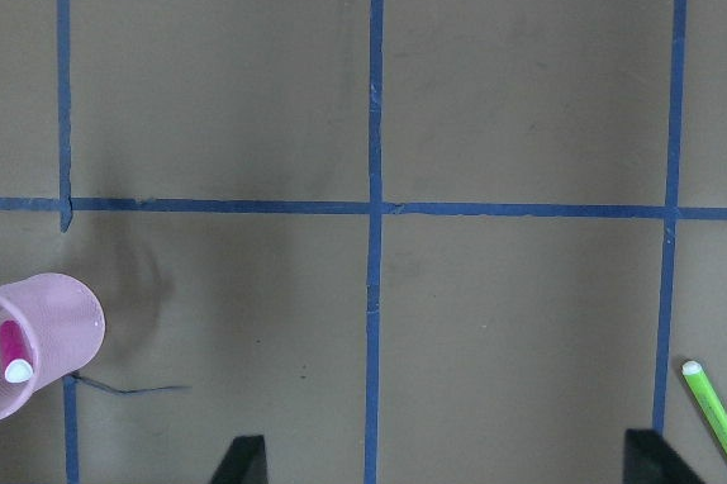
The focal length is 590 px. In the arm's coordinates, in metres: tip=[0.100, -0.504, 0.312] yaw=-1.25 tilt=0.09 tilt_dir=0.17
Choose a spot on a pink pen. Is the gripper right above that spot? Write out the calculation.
Pink pen: at (17, 361)
Spot straight below the gripper: (408, 296)
Gap right in the picture ≈ -0.247 m
Gap up in the picture ≈ -0.021 m
Picture right, in the arm's axes = (cos(yaw), sin(yaw)) = (cos(-1.25), sin(-1.25)) = (0.315, -0.949)
Picture up, in the arm's axes = (-sin(yaw), cos(yaw)) = (0.949, 0.315)
Move = gap right · picture right + gap up · picture up = -0.247 · (0.315, -0.949) + (-0.021) · (0.949, 0.315) = (-0.098, 0.228) m
Target = tip + move = (0.100, -0.504) + (-0.098, 0.228) = (0.002, -0.276) m
Distance to move = √((-0.098)² + 0.228²) = 0.248 m
Lined up (within 0.02 m)? 0.248 ≥ 0.02, so no
